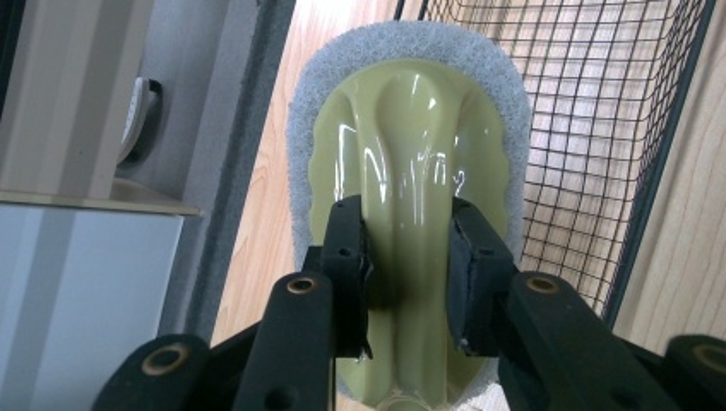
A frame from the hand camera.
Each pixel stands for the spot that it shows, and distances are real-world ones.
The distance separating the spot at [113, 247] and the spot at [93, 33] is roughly 648mm.
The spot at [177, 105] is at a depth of 1567mm.
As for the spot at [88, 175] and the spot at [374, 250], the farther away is the spot at [88, 175].
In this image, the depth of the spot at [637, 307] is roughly 229mm.
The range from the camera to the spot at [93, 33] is 1049mm.
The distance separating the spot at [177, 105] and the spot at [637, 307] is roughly 1717mm.
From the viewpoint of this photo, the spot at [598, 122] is 247mm away.
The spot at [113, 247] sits 1205mm from the camera.
